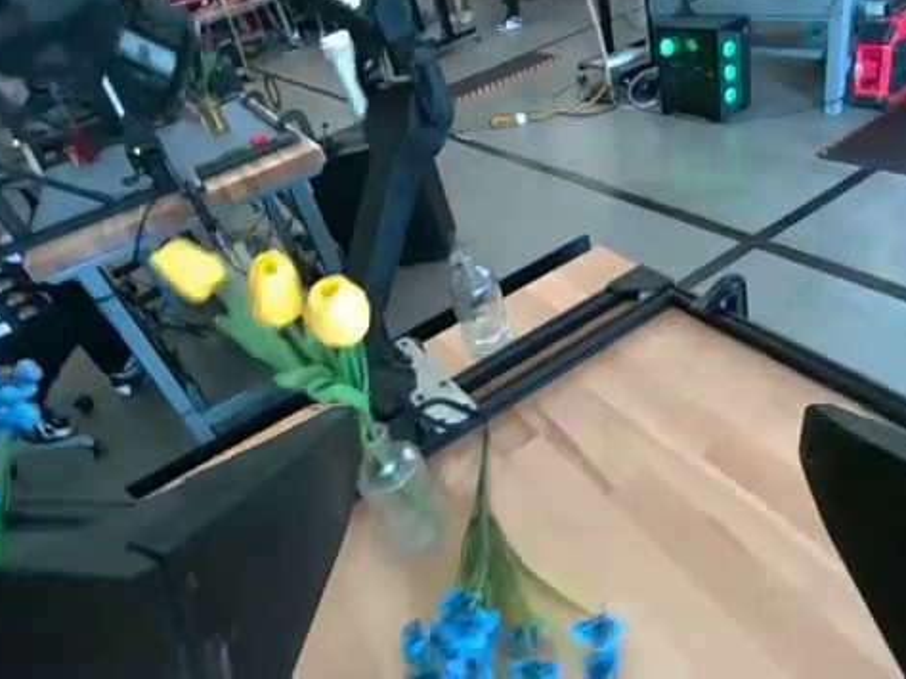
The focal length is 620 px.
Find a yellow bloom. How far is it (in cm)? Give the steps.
Position in the image: (188, 266)
Edges: (166, 243), (213, 290)
Apparent span = √((213 - 166)² + (290 - 243)²) = 66 px
Real span ≈ 5.0 cm
Depth = focal length × real span / apparent span = 620 × 5.0 / 66 = 47.0 cm
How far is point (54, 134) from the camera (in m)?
2.310
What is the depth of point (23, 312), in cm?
170.7
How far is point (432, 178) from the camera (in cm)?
284.9
